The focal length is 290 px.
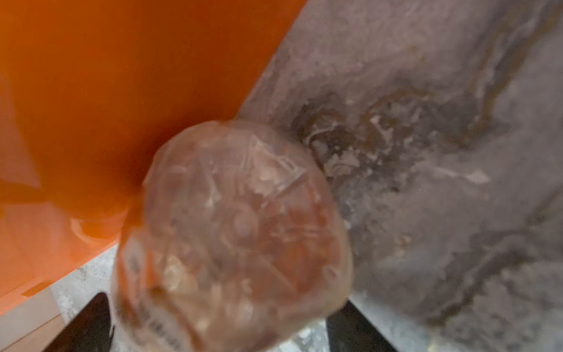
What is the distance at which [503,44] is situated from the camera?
7.1 cm

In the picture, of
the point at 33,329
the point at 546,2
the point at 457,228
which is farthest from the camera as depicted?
the point at 33,329

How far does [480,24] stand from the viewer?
2.83 inches

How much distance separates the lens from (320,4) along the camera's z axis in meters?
0.085

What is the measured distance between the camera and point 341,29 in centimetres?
8.6

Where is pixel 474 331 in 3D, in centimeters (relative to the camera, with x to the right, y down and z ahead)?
(5.0, 3.9, 9.6)

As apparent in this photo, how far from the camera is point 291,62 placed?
96 millimetres

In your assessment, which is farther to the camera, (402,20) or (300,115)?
(300,115)

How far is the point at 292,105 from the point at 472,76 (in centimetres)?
4.8

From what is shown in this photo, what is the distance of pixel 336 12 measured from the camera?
84 mm

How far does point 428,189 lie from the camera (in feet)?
0.293

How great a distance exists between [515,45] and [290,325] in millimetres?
78

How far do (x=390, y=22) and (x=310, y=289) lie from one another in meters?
0.069

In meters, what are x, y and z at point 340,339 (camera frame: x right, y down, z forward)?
(0.016, 0.045, 0.095)

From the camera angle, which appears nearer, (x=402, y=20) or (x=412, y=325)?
(x=402, y=20)

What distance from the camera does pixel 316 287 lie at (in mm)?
82

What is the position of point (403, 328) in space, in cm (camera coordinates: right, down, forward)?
(3.7, 4.5, 10.8)

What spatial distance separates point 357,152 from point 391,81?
22 millimetres

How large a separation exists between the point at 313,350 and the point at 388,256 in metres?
0.059

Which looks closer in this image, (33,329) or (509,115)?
(509,115)

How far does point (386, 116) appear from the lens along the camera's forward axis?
0.088 m

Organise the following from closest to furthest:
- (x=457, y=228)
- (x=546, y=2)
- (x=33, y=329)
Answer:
(x=546, y=2), (x=457, y=228), (x=33, y=329)
